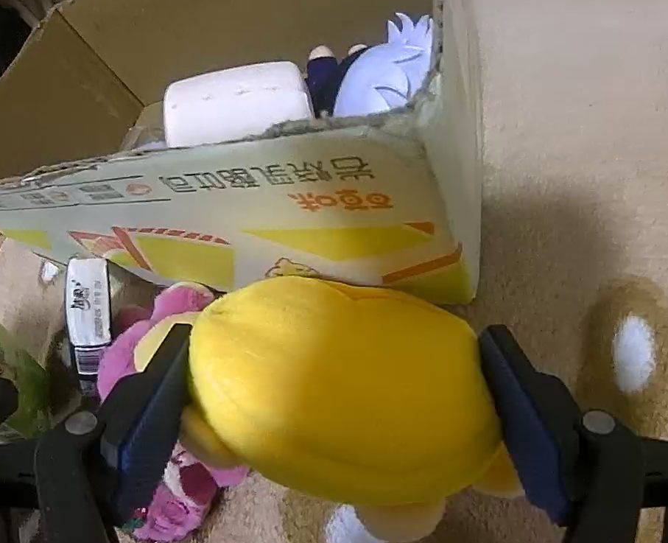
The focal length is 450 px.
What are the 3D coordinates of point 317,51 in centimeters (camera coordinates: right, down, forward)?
(-0.8, -10.1, 19.4)

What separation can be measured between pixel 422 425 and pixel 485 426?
0.015m

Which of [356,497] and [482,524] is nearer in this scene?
[356,497]

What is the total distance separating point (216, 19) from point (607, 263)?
23.2cm

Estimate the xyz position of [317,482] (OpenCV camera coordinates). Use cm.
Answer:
(-0.4, 4.4, 8.7)

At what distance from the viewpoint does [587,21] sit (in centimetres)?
20.1

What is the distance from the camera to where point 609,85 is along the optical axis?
182 mm

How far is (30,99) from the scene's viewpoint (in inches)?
8.46

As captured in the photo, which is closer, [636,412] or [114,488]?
[114,488]

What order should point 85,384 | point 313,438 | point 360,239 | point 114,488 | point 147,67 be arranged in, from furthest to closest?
point 147,67, point 85,384, point 360,239, point 313,438, point 114,488

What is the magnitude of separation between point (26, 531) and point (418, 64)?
34.8cm

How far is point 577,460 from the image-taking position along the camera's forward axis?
6.9 cm

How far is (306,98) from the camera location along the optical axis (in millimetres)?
147

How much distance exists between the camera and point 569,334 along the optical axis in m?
0.156

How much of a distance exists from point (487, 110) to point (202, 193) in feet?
0.504

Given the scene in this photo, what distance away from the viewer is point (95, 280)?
0.189 meters

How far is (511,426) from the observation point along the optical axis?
88mm
